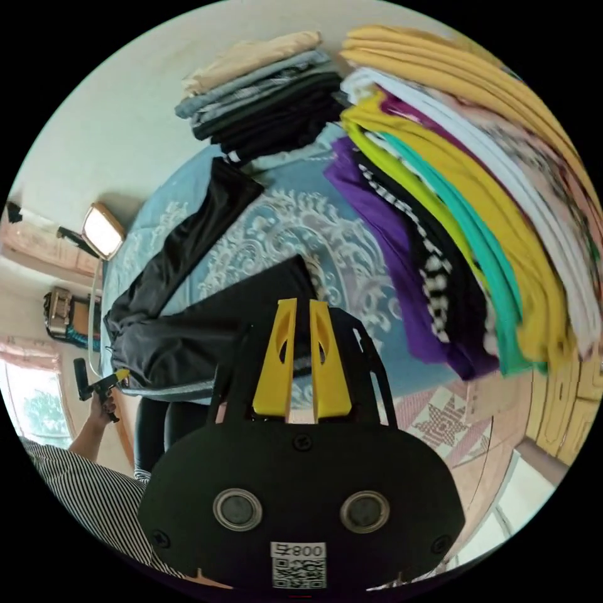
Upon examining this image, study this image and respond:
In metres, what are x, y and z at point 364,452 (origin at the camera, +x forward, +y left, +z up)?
(0.041, -0.019, -0.045)

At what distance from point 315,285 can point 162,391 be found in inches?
19.73

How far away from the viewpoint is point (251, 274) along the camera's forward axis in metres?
0.339

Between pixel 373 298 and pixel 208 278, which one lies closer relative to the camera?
pixel 373 298

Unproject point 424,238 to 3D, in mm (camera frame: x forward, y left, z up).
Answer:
(164, -139, 78)

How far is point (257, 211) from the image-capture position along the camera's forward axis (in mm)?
365

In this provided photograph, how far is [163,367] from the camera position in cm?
37.4

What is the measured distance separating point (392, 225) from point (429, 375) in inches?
8.88

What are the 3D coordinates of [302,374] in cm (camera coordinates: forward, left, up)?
(26.7, 0.1, -10.6)

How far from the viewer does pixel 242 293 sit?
0.335 metres

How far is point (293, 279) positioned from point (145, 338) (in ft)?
1.708

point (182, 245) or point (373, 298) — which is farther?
point (182, 245)

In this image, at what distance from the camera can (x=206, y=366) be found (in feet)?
1.067

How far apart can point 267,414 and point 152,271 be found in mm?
696

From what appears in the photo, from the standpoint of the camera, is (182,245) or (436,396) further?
(436,396)

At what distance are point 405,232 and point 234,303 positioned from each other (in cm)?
31.7

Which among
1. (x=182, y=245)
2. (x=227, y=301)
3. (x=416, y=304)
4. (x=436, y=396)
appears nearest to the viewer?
(x=416, y=304)

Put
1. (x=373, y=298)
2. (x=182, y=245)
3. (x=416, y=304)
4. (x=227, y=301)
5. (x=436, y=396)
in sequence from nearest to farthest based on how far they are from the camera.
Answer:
(x=416, y=304), (x=373, y=298), (x=227, y=301), (x=182, y=245), (x=436, y=396)

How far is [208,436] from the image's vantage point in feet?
0.142

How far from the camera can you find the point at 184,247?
17.26 inches

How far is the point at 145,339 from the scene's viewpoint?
42.1 centimetres

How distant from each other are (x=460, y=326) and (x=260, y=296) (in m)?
0.300

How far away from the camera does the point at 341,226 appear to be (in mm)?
294
